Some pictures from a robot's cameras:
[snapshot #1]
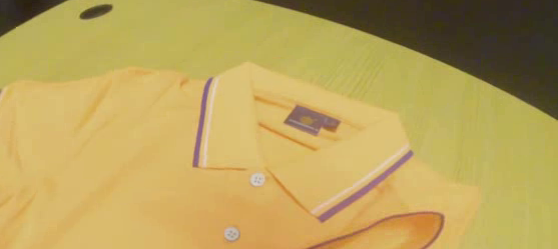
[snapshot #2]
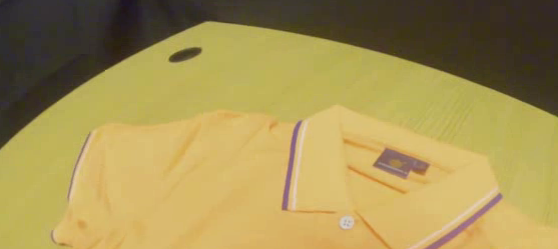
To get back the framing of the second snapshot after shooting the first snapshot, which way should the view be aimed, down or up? up
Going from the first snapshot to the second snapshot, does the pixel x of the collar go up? yes
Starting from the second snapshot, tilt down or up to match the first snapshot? down
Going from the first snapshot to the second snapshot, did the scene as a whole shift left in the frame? no
